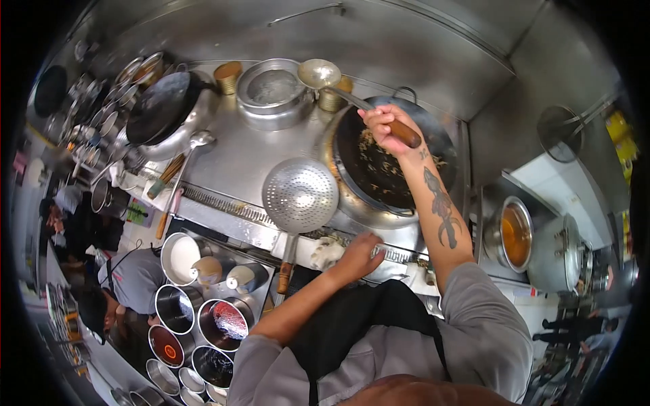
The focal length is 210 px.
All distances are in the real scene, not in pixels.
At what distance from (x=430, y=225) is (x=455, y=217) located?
53 millimetres

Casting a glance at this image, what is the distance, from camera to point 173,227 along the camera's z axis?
1.365 metres

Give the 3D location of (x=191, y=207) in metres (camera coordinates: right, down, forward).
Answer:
(-0.520, 0.004, 0.676)

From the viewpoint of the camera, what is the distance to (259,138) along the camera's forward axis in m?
0.916

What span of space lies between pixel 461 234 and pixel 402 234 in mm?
1047

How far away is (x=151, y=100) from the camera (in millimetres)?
734

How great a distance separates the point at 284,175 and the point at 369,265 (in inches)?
17.99

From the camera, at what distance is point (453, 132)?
0.710m

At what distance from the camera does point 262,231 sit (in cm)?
69.6

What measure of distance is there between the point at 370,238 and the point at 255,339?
33.9 centimetres

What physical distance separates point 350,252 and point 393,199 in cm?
29.8

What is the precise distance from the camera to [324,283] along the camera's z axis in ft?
1.388

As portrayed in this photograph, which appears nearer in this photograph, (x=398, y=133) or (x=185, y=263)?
(x=398, y=133)

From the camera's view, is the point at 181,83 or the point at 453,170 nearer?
the point at 453,170

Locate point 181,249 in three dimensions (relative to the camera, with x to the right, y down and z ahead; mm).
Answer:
(-500, 145, 574)

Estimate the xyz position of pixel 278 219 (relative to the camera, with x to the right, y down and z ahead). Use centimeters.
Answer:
(-16.1, 4.0, 67.0)

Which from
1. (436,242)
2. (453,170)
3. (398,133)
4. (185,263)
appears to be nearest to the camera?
(398,133)

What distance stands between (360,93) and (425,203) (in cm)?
71.7

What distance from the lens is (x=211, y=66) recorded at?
0.860 meters

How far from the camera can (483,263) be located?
63.9cm

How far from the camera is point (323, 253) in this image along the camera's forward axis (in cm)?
63.3

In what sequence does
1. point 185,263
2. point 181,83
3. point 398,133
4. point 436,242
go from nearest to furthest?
1. point 398,133
2. point 436,242
3. point 185,263
4. point 181,83
